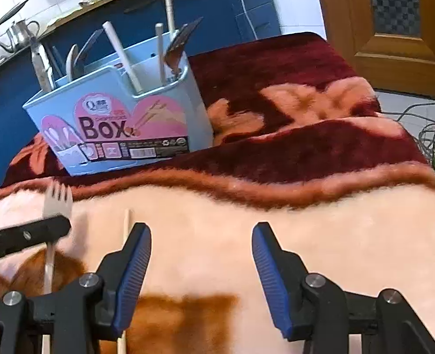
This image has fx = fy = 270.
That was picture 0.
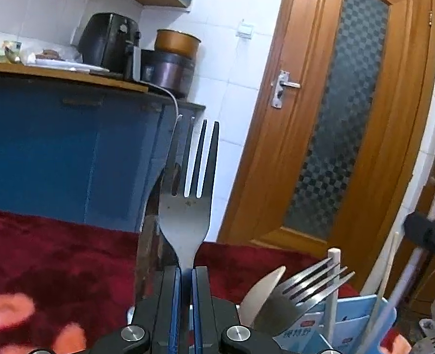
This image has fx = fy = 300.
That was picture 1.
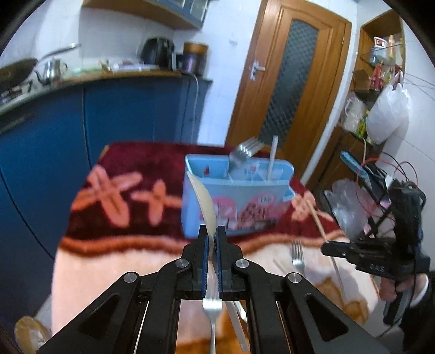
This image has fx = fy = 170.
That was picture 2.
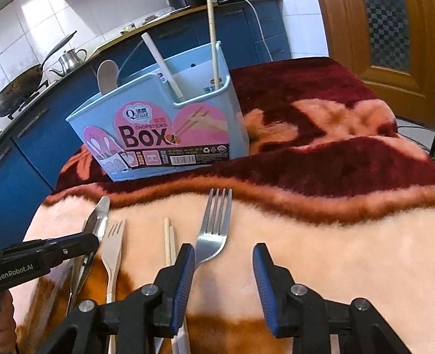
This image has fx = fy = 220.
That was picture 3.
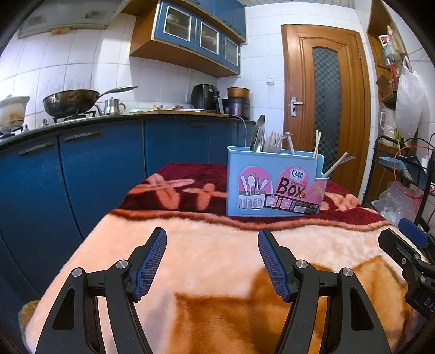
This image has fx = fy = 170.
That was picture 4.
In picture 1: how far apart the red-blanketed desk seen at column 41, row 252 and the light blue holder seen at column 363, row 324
~33.6 centimetres
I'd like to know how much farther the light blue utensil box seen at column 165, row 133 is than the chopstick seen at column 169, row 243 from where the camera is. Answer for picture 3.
~3.8 centimetres
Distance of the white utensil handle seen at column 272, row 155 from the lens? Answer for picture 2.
~27.5 centimetres
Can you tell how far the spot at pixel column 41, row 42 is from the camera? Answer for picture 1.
~99.0 centimetres
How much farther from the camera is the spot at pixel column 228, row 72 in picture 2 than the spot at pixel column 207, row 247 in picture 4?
108.2 centimetres
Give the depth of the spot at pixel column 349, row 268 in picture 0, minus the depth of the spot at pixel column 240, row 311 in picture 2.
-3.1 centimetres
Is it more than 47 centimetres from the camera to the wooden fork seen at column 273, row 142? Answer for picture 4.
no
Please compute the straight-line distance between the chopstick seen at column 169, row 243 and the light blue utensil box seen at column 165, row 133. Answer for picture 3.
~10.1 centimetres
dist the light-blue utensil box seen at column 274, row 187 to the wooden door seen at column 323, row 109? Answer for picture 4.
~140.6 centimetres
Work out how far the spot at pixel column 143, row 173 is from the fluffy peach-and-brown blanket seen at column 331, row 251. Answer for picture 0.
~18.5 centimetres
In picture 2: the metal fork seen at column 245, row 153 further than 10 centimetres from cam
yes
